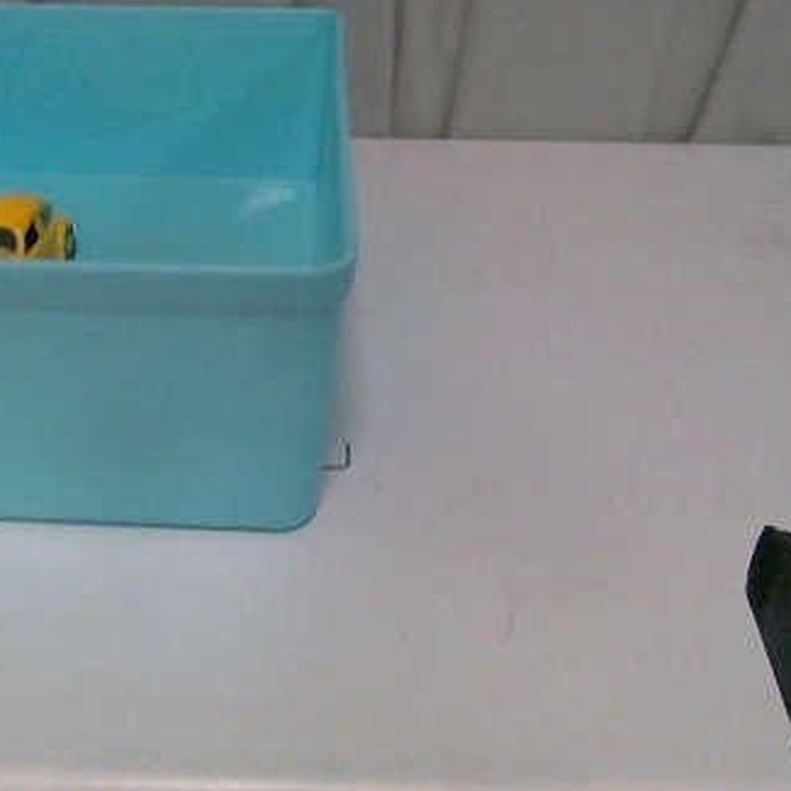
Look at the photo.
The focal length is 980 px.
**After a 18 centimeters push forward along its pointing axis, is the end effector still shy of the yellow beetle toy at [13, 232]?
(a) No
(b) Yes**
b

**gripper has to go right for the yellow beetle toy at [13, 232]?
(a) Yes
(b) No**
b

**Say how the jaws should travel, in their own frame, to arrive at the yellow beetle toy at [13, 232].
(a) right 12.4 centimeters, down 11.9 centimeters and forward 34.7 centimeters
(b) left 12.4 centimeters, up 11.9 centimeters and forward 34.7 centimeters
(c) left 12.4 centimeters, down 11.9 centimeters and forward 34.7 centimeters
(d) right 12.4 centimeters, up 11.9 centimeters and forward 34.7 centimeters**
c

